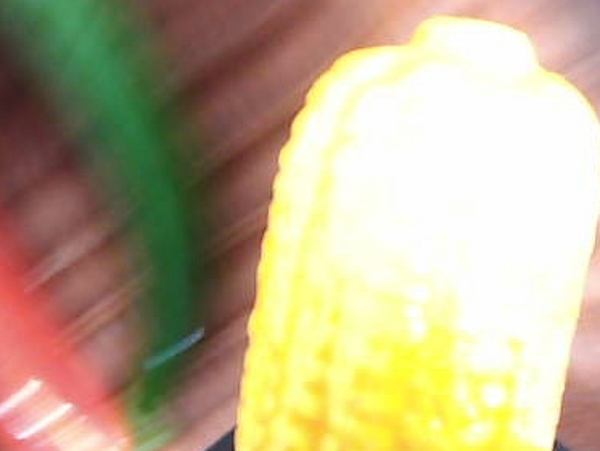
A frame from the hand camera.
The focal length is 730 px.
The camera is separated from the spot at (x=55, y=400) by 19.0 centimetres.
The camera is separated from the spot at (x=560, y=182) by 8.3 centimetres.
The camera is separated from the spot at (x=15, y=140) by 19.6 centimetres.
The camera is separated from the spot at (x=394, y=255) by 8.0 centimetres.
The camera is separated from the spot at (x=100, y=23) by 18.4 centimetres.
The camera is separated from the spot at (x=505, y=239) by 8.0 centimetres.
